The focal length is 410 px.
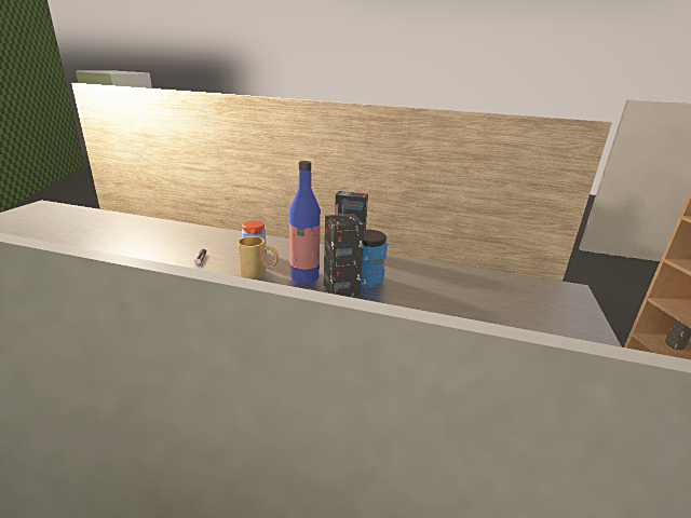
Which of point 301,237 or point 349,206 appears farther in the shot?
point 349,206

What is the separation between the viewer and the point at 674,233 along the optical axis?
5.487 feet

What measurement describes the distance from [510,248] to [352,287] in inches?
26.83

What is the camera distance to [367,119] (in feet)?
4.376

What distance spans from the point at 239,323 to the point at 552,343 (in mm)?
313

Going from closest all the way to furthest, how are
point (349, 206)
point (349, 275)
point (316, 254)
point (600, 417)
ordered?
point (600, 417) < point (349, 275) < point (316, 254) < point (349, 206)

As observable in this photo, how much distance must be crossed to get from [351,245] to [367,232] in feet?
0.376

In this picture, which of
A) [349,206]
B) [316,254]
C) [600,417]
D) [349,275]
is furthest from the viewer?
[349,206]

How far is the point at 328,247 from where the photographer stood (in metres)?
0.954

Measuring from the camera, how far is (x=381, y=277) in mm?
1034

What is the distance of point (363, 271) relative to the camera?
1.010 metres

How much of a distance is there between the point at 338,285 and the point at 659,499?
0.676 meters

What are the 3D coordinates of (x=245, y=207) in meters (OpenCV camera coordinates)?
(-0.392, -0.202, 1.597)

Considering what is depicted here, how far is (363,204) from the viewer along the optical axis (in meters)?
1.141

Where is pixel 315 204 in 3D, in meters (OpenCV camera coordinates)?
(-0.072, -0.131, 0.979)

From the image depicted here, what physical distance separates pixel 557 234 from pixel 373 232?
683mm

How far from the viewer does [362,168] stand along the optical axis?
1406 mm

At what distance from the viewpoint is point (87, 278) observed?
484 millimetres

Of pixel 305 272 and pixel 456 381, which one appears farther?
pixel 305 272

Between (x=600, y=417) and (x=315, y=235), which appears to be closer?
(x=600, y=417)

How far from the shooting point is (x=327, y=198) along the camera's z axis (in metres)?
1.485

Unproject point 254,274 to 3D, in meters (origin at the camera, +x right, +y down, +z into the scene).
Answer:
(-0.236, 0.040, 1.049)

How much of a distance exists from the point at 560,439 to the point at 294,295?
0.974 feet
